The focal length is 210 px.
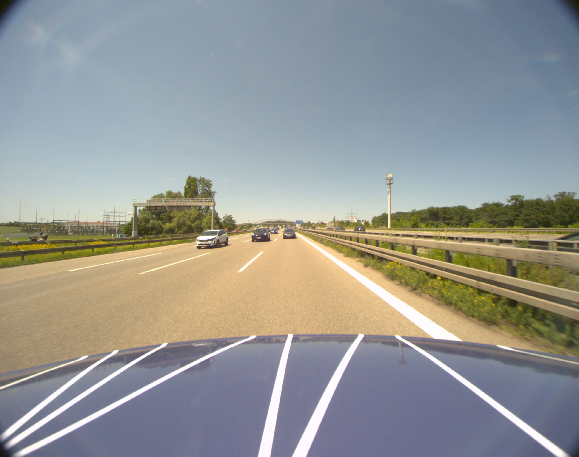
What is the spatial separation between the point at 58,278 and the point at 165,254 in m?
7.14

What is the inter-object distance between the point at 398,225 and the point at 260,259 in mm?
59586

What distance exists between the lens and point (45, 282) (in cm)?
766

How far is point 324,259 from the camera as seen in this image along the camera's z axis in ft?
34.0

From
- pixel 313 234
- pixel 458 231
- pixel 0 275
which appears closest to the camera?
pixel 0 275

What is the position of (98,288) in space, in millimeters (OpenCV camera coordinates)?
(-5972, 1871, 6553)

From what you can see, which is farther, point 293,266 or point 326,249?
point 326,249

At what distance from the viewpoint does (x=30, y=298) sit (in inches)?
225

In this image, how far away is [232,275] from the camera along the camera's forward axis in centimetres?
771

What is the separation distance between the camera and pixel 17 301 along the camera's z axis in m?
5.47

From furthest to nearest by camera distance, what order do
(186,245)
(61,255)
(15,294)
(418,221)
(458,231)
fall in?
1. (418,221)
2. (458,231)
3. (186,245)
4. (61,255)
5. (15,294)

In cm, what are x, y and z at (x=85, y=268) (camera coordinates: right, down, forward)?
(-1015, 199, 1047)

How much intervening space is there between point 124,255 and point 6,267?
513cm

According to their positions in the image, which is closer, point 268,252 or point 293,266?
point 293,266

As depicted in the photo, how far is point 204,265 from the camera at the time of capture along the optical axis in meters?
10.1

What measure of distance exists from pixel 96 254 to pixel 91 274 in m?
8.93

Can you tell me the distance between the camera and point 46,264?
475 inches

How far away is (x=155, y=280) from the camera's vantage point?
736 centimetres

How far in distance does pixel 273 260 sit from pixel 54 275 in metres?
9.31

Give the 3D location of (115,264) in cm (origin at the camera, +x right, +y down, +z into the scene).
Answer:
(-942, 195, 1141)

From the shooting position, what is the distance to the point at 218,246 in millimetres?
18629

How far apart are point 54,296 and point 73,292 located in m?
0.37

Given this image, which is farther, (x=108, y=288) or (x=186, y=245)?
(x=186, y=245)
